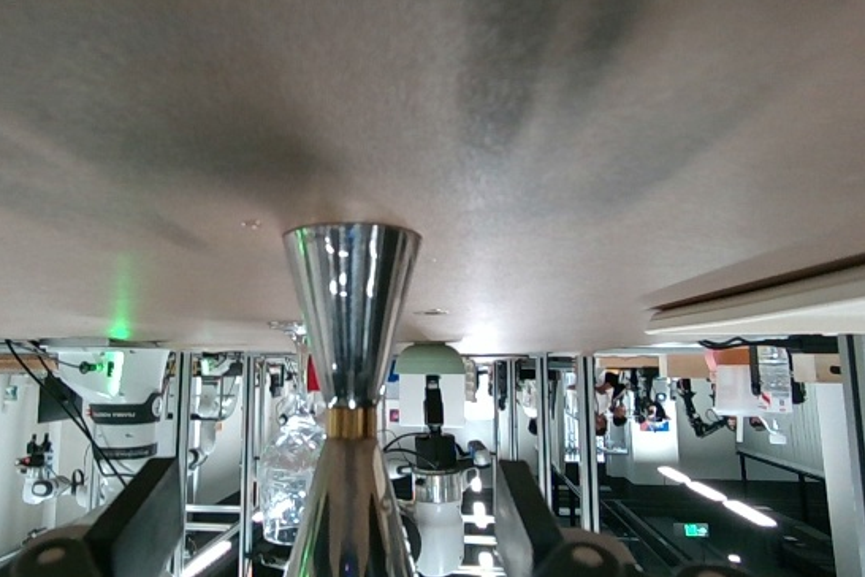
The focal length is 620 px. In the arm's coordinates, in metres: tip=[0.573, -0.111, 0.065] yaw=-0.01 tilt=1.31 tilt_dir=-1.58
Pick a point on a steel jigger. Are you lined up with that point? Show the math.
Steel jigger: at (350, 360)
Going straight down, the gripper lands at: (336, 426)
Offset right in the picture ~ 0.004 m
Offset up in the picture ~ 0.001 m
Picture right, in the arm's axes = (cos(yaw), sin(yaw)) = (cos(-0.01), sin(-0.01)) = (1.000, -0.010)
Picture up, in the arm's axes = (-sin(yaw), cos(yaw)) = (0.010, 1.000)
Move = offset right * picture right + offset up * picture up = 0.004 * (1.000, -0.010) + 0.001 * (0.010, 1.000) = (0.004, 0.001) m
New position = tip + move = (0.573, -0.111) + (0.004, 0.001) = (0.577, -0.110) m
Length of the move = sqrt(0.004**2 + 0.001**2) = 0.004 m
Lined up (within 0.02 m)? 0.004 < 0.02, so yes
